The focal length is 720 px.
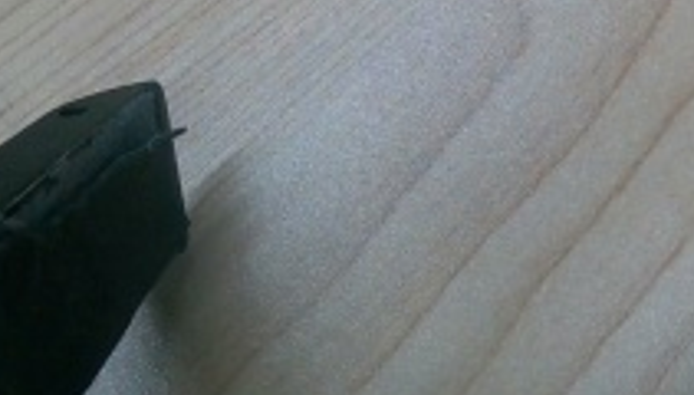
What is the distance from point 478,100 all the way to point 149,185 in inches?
1.78

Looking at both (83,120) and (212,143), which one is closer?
(83,120)

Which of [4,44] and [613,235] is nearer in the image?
[613,235]

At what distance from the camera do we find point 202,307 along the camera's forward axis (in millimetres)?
100

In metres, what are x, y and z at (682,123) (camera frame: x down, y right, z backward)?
(-0.010, 0.047, -0.095)

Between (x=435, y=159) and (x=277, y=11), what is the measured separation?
0.113ft

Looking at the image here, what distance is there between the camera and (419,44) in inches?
4.14

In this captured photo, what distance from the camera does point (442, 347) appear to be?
0.09m

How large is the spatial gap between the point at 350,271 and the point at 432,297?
0.01m

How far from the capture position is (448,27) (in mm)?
105

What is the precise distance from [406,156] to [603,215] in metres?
0.03

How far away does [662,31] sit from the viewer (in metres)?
0.10

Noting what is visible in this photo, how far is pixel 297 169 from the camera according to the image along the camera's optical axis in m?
0.10

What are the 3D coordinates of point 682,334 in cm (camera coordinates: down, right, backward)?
(1.8, 4.3, -8.7)

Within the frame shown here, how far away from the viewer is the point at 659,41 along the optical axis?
0.323ft

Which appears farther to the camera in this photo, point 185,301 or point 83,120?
point 185,301

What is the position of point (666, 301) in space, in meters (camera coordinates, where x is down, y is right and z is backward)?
(0.014, 0.041, -0.089)

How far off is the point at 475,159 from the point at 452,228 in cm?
1.0

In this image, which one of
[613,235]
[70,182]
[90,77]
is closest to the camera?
[70,182]

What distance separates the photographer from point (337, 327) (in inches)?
3.78

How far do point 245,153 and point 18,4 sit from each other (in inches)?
1.79

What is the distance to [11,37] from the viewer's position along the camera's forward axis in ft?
0.38

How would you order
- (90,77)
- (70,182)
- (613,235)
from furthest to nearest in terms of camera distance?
(90,77), (613,235), (70,182)
